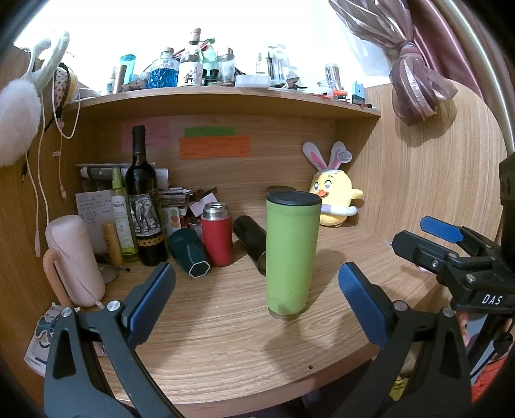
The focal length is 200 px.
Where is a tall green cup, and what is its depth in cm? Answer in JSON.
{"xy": [291, 254], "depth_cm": 22.0}
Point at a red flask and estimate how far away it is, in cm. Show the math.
Position in the image: (217, 236)
Edges: (202, 235), (232, 233)
Size in pixels = √((232 - 202)² + (235 - 233)²) = 30 px
Actual size ≈ 6.0 cm
Distance = focal length · actual size / size in pixels = 200 · 6.0 / 30 = 40.0 cm
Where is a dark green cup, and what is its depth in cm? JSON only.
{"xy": [190, 252], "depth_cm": 35.0}
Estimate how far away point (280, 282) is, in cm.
23.6
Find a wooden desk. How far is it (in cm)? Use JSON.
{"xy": [225, 338], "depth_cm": 22.4}
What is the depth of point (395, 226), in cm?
44.7
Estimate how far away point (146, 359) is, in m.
0.17
